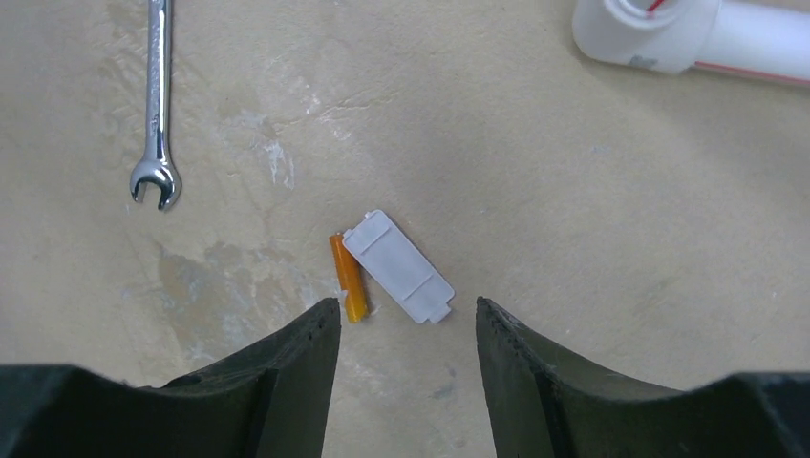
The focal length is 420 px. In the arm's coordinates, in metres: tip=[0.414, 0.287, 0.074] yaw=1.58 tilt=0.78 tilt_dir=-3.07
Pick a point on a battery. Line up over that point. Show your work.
Battery: at (349, 278)
Spot straight below the gripper: (415, 285)
Error right in the image ≈ -0.031 m
Error up in the image ≈ 0.003 m
Image right, in the arm's axes = (cos(yaw), sin(yaw)) = (cos(1.58), sin(1.58)) = (-0.009, 1.000)
Image up, in the arm's axes = (-sin(yaw), cos(yaw)) = (-1.000, -0.009)
Move = error right × image right + error up × image up = -0.031 × (-0.009, 1.000) + 0.003 × (-1.000, -0.009) = (-0.003, -0.031) m
Target = tip + move = (0.414, 0.287) + (-0.003, -0.031) = (0.411, 0.256) m
Distance to move = √((-0.003)² + (-0.031)²) = 0.031 m
Lined up before moving (within 0.02 m)? 0.031 ≥ 0.02, so no
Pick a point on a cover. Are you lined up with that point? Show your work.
Cover: at (398, 265)
Spot straight below the gripper: (415, 285)
Error right in the image ≈ -0.007 m
Error up in the image ≈ 0.009 m
Image right, in the arm's axes = (cos(yaw), sin(yaw)) = (cos(1.58), sin(1.58)) = (-0.009, 1.000)
Image up, in the arm's axes = (-sin(yaw), cos(yaw)) = (-1.000, -0.009)
Move = error right × image right + error up × image up = -0.007 × (-0.009, 1.000) + 0.009 × (-1.000, -0.009) = (-0.009, -0.007) m
Target = tip + move = (0.414, 0.287) + (-0.009, -0.007) = (0.405, 0.280) m
Distance to move = √((-0.009)² + (-0.007)²) = 0.011 m
Lined up (within 0.02 m)? 0.011 < 0.02, so yes
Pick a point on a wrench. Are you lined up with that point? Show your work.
Wrench: at (159, 105)
Spot straight below the gripper: (415, 285)
Error right in the image ≈ -0.125 m
Error up in the image ≈ 0.088 m
Image right, in the arm's axes = (cos(yaw), sin(yaw)) = (cos(1.58), sin(1.58)) = (-0.009, 1.000)
Image up, in the arm's axes = (-sin(yaw), cos(yaw)) = (-1.000, -0.009)
Move = error right × image right + error up × image up = -0.125 × (-0.009, 1.000) + 0.088 × (-1.000, -0.009) = (-0.087, -0.126) m
Target = tip + move = (0.414, 0.287) + (-0.087, -0.126) = (0.327, 0.161) m
Distance to move = √((-0.087)² + (-0.126)²) = 0.153 m
Lined up (within 0.02 m)? 0.153 ≥ 0.02, so no
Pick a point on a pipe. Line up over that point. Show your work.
Pipe: at (669, 29)
Spot straight below the gripper: (415, 285)
Error right in the image ≈ 0.098 m
Error up in the image ≈ 0.102 m
Image right, in the arm's axes = (cos(yaw), sin(yaw)) = (cos(1.58), sin(1.58)) = (-0.009, 1.000)
Image up, in the arm's axes = (-sin(yaw), cos(yaw)) = (-1.000, -0.009)
Move = error right × image right + error up × image up = 0.098 × (-0.009, 1.000) + 0.102 × (-1.000, -0.009) = (-0.103, 0.097) m
Target = tip + move = (0.414, 0.287) + (-0.103, 0.097) = (0.311, 0.384) m
Distance to move = √((-0.103)² + 0.097²) = 0.141 m
Lined up before moving (within 0.02 m)? 0.141 ≥ 0.02, so no
